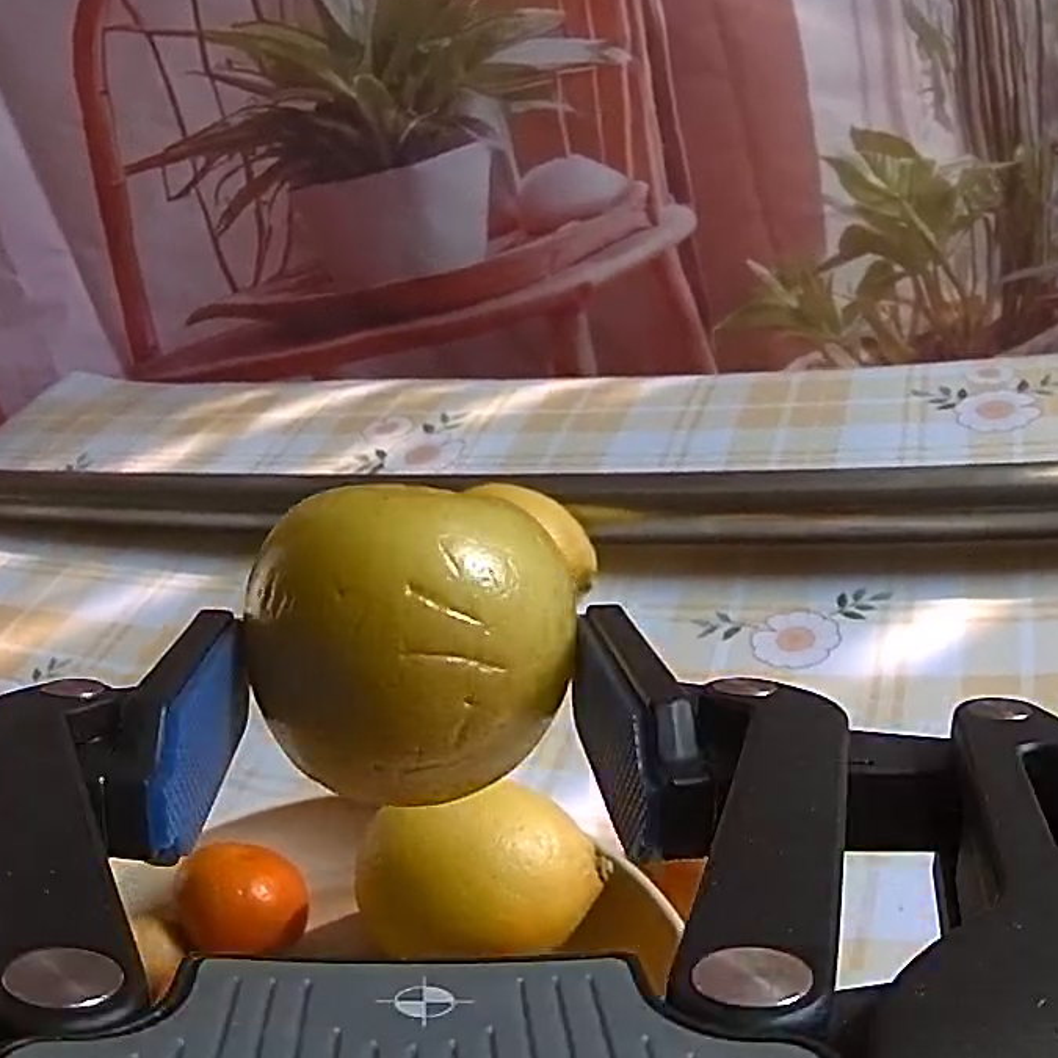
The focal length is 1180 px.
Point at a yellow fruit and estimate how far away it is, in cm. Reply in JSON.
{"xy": [406, 640], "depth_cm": 12.9}
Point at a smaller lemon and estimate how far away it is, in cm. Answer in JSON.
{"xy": [485, 873], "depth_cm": 26.5}
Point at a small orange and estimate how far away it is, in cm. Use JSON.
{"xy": [242, 895], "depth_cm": 29.4}
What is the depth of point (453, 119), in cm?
79.8
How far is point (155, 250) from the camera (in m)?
0.804
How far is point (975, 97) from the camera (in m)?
0.865
